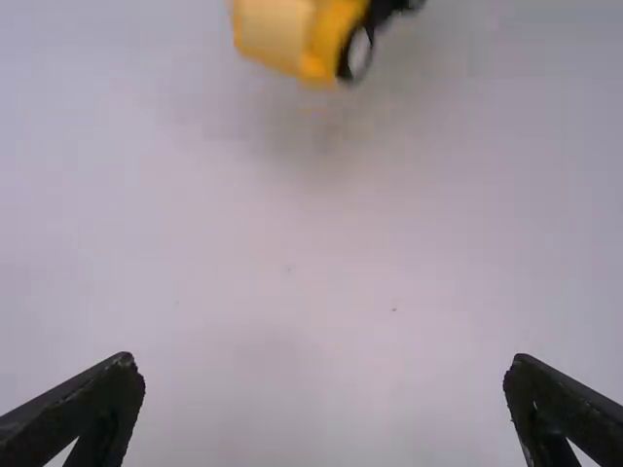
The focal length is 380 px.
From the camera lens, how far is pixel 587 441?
0.220 feet

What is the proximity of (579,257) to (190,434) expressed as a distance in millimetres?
196

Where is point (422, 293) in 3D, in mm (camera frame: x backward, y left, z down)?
(-180, -49, 27)

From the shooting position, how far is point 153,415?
0.536ft

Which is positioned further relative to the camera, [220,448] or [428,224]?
[428,224]

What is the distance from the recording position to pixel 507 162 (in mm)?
211

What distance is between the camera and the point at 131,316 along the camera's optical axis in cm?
18.5

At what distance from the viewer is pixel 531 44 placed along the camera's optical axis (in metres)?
0.253

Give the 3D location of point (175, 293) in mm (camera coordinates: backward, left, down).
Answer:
(-190, 72, 28)

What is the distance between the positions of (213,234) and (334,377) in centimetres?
9.6

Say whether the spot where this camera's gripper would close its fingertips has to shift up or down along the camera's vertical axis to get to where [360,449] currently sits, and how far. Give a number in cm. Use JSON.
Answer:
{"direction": "down", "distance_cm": 5.1}

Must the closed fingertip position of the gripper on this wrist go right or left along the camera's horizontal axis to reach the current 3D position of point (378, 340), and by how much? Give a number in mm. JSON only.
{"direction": "right", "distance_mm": 26}

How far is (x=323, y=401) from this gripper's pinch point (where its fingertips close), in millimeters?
75

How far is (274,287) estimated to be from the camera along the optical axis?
0.613 feet

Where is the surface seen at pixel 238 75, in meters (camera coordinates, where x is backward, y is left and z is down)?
(-0.261, 0.056, -0.112)

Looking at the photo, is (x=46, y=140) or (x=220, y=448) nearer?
(x=220, y=448)

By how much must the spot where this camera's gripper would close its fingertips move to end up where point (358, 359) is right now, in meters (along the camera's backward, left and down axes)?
(-0.073, -0.017, 0.020)

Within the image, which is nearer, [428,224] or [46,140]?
[428,224]

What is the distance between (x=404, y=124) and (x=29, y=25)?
1.046 ft

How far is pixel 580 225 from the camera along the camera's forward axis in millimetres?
190

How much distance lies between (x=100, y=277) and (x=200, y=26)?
0.208 m

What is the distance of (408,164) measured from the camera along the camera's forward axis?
0.215 metres

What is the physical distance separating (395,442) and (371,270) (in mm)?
75

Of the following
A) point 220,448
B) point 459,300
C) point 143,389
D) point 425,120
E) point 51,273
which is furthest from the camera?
point 425,120

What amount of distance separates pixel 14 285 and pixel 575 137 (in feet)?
1.048

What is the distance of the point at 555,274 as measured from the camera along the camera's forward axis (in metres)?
0.179

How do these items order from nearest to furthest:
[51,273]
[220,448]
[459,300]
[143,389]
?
[143,389] → [220,448] → [459,300] → [51,273]
